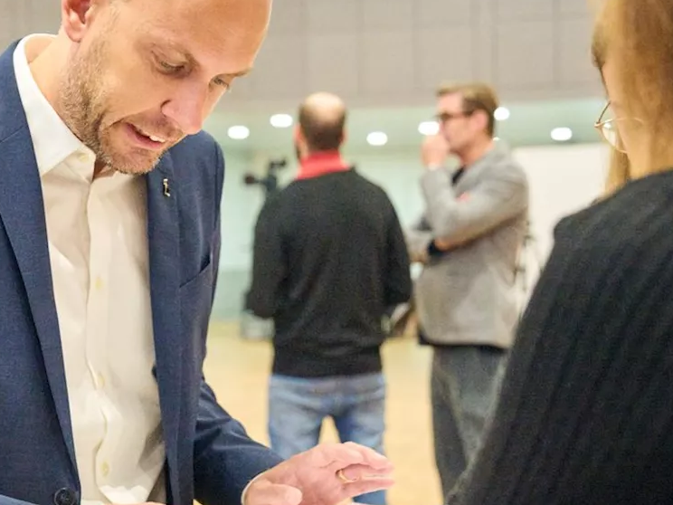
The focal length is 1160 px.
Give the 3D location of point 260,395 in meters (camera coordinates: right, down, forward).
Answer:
(-0.61, 1.14, 9.23)

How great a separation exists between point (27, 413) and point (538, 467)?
1002mm

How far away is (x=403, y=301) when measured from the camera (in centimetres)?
507

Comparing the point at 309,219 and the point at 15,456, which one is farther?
the point at 309,219

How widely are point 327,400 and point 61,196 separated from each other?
9.92ft

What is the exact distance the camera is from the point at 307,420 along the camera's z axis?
4821mm

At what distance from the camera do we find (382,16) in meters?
12.1

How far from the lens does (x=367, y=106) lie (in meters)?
12.3

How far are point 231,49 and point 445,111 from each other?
3.21m

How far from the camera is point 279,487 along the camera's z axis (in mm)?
1862

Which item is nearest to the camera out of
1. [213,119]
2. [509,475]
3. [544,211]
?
[509,475]

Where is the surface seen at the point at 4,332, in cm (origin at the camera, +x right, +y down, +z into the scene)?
(-49, 12, 169)

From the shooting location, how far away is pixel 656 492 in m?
0.86

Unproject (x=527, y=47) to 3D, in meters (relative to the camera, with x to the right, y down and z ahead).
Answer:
(1.92, -2.06, 11.87)

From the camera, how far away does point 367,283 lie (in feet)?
15.7

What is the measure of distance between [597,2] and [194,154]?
3.90 feet

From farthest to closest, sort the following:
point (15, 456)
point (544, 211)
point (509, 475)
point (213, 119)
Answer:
point (213, 119) > point (544, 211) > point (15, 456) > point (509, 475)

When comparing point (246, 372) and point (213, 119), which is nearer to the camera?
point (246, 372)

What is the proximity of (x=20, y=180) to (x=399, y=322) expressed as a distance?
6.65 meters

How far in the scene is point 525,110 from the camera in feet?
42.1

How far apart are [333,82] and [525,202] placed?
7585 millimetres

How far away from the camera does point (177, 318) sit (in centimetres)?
192

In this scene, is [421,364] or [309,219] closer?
[309,219]
